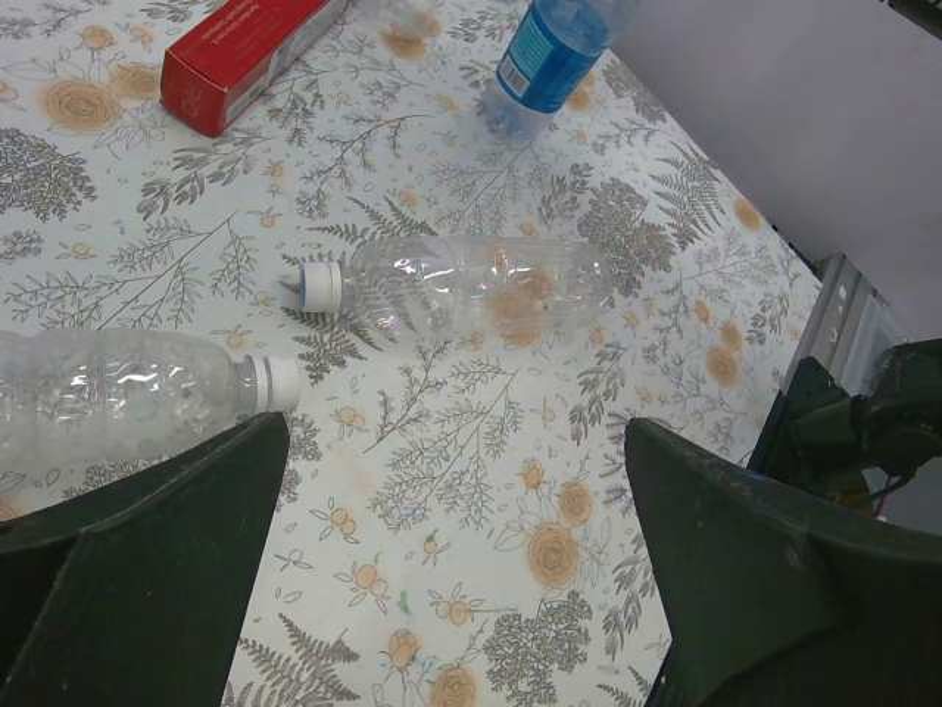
### If someone looked at this image through the back of the sheet, on which side of the whitish cap at 321,283 would they see the blue-capped bottle at 564,36, left or right?
(A) left (B) right
(A) left

### From the camera's view, the space between the whitish cap at 321,283 and the blue-capped bottle at 564,36 lies on which side of the blue-capped bottle at 564,36, left or right?
(A) left (B) right
(A) left

